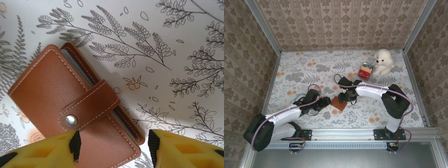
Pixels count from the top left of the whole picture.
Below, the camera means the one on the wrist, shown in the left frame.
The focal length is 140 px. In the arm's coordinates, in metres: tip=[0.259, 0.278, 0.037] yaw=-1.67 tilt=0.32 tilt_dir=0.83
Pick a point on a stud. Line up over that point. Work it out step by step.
Stud: pixel (71, 120)
Where the gripper would land: (117, 130)
Error right in the picture ≈ -0.033 m
Error up in the picture ≈ 0.007 m
Picture right, in the arm's axes = (cos(yaw), sin(yaw)) = (cos(-1.67), sin(-1.67)) = (-0.099, -0.995)
Picture up, in the arm's axes = (-sin(yaw), cos(yaw)) = (0.995, -0.099)
Move = error right * picture right + error up * picture up = -0.033 * (-0.099, -0.995) + 0.007 * (0.995, -0.099) = (0.010, 0.032) m
Target = tip + move = (0.259, 0.278) + (0.010, 0.032) = (0.269, 0.310) m
Distance to move = sqrt(0.010^2 + 0.032^2) = 0.034 m
Lined up before moving (within 0.02 m)? 0.034 >= 0.02, so no
